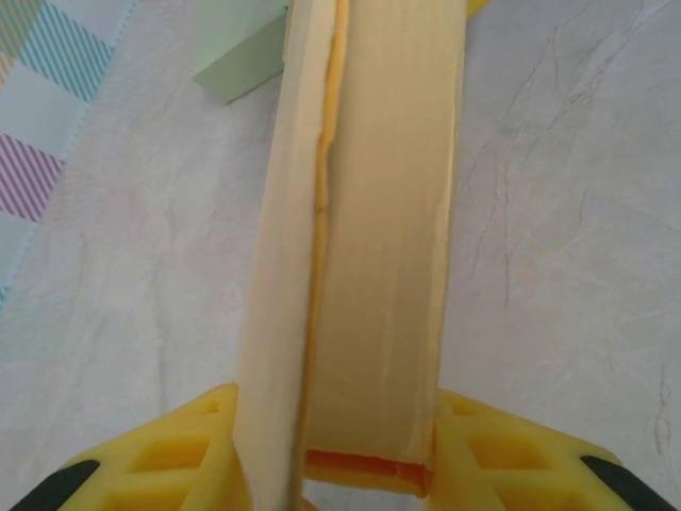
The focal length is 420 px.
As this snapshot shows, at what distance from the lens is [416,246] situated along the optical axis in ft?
0.24

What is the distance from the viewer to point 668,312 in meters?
0.17

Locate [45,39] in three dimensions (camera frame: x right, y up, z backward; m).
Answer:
(-0.362, 0.271, -0.517)

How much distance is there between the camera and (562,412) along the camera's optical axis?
0.17 metres

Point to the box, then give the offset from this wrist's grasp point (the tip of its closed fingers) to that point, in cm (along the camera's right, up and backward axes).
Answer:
[361,235], offset (0.4, 3.9, 2.1)

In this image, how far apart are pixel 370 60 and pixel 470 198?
162 mm

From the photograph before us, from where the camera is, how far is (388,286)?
7.1 centimetres

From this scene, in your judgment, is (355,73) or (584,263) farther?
(584,263)

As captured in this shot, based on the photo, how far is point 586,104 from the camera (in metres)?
0.21

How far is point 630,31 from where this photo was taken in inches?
8.19

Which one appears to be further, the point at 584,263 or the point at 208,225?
the point at 208,225

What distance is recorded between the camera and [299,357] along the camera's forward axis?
0.07 meters

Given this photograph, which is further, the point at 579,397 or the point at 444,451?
the point at 579,397

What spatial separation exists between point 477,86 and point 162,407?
299 millimetres

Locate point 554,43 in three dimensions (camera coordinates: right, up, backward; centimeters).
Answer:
(12.1, 11.7, -22.7)

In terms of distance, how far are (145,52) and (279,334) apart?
0.55 meters

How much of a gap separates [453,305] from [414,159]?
0.15m

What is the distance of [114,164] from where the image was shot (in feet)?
1.48
